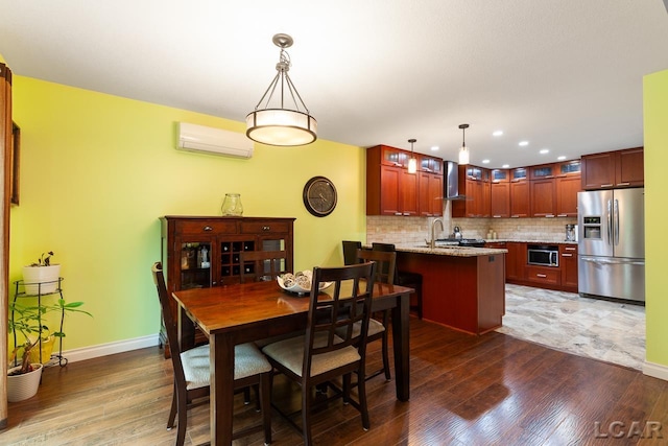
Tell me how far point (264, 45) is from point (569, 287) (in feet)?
20.8

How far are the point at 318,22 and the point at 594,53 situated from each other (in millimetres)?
2020

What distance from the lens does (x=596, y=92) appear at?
9.53 ft

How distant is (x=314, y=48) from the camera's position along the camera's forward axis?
87.2 inches

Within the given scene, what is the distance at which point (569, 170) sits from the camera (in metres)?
5.90

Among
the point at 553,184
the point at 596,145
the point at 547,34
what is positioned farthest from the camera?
the point at 553,184

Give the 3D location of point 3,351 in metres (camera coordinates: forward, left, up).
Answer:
(1.91, 2.03, -0.79)

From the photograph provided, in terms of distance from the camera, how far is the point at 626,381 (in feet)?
8.02

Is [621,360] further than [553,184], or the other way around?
[553,184]

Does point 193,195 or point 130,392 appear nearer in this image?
point 130,392

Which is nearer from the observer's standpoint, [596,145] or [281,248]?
[281,248]

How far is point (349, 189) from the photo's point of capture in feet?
16.0

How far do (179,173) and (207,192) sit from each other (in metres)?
0.34

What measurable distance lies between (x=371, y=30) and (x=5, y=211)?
2554 millimetres

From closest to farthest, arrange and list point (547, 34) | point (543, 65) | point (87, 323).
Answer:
1. point (547, 34)
2. point (543, 65)
3. point (87, 323)

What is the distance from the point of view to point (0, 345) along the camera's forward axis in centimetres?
188

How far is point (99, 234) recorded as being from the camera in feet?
9.70

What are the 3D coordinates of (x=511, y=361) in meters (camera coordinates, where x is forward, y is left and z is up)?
(2.82, -1.61, -1.26)

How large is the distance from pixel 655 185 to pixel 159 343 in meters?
4.74

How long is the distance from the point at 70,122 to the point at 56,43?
34.4 inches

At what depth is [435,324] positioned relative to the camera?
153 inches

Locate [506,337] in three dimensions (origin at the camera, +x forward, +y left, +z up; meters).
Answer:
(3.42, -1.90, -1.26)

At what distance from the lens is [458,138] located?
14.6ft
